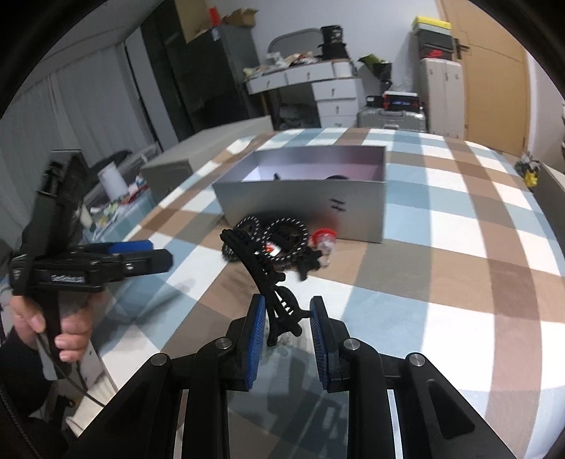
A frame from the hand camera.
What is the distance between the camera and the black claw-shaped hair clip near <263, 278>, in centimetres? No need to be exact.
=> approximately 13 centimetres
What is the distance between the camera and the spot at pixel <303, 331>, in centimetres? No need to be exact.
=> approximately 15 centimetres
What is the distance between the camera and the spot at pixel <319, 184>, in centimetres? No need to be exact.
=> approximately 18 centimetres
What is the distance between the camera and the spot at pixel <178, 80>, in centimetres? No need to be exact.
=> approximately 173 centimetres
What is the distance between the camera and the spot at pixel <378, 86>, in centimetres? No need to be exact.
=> approximately 141 centimetres
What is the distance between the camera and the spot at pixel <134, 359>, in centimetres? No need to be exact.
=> approximately 15 centimetres
